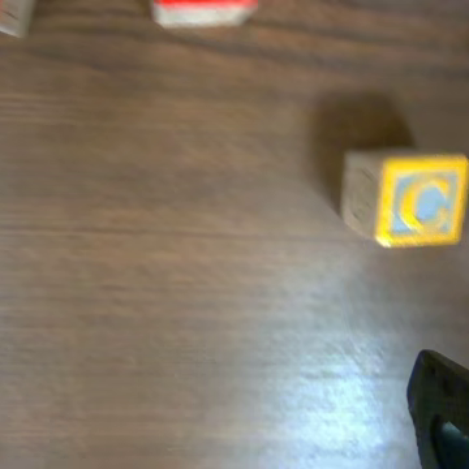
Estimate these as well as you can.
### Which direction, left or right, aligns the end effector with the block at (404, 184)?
That's right.

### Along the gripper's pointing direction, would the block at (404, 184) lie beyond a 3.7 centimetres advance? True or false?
True.

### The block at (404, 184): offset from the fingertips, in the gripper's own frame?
You'd move 7.9 centimetres to the right, 2.5 centimetres up and 6.6 centimetres forward.

